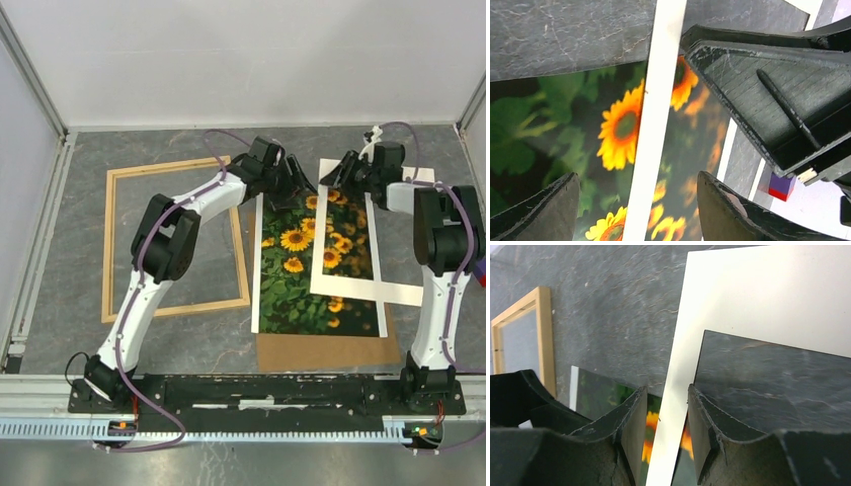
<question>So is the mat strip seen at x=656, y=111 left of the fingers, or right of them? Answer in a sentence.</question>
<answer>The lateral correction needed for the mat strip seen at x=656, y=111 is to the right.</answer>
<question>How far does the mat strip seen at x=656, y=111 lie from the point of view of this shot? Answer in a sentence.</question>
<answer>The camera's distance to the mat strip seen at x=656, y=111 comes out to 7.2 inches.</answer>
